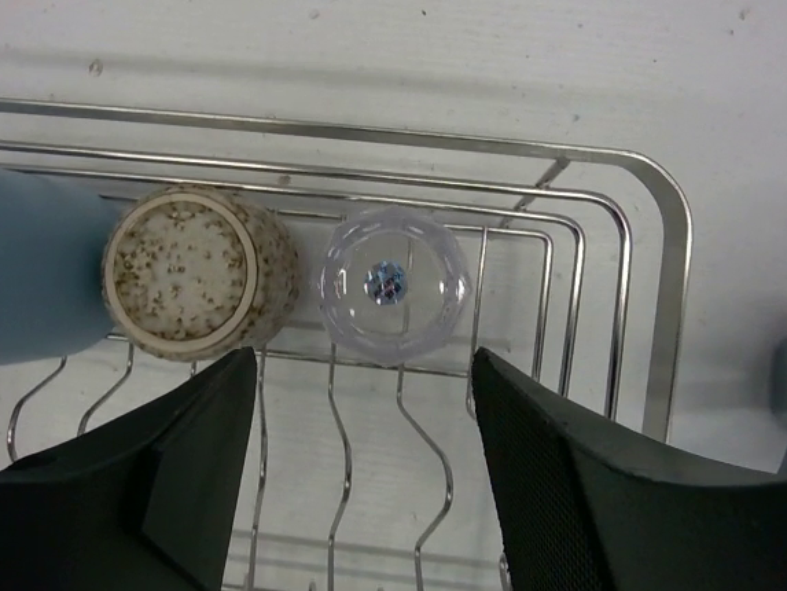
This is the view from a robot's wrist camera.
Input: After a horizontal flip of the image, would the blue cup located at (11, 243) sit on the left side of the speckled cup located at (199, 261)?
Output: no
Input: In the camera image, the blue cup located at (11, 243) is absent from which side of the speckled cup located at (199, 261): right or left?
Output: right
